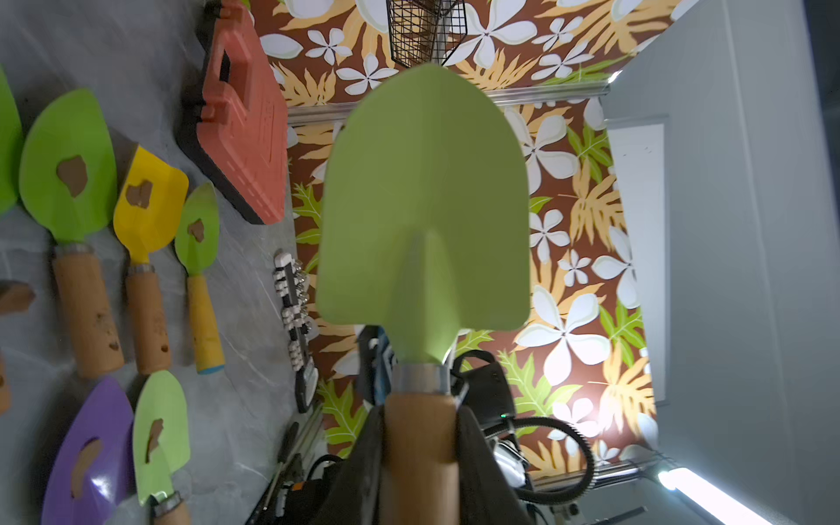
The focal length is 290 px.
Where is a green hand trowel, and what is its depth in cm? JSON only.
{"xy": [197, 237], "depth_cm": 35.2}
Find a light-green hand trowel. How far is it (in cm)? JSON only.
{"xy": [424, 248], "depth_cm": 9.7}
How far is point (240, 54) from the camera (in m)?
0.43
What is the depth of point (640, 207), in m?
1.02
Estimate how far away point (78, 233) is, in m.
0.21
